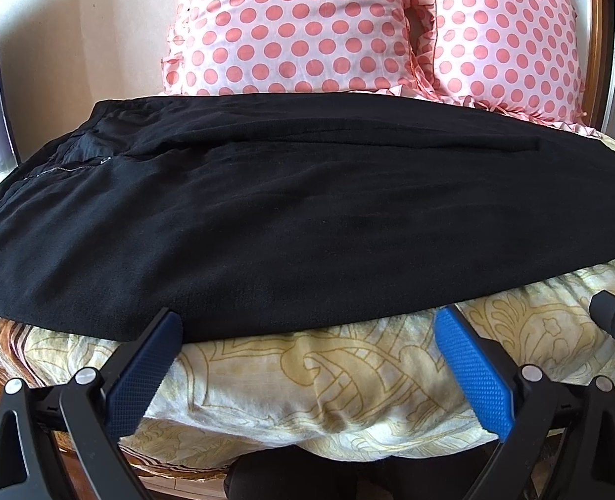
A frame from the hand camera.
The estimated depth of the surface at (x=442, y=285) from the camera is 12.5 cm.
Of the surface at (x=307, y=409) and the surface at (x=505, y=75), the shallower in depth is the surface at (x=307, y=409).
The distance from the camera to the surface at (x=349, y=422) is 10.1 cm.
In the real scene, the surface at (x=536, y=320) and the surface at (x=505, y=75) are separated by 51.9 cm, point to point.
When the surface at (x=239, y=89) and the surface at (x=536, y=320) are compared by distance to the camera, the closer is the surface at (x=536, y=320).
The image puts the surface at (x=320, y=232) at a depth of 16.3 cm.
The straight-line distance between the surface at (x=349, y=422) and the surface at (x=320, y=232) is 9.7 cm.
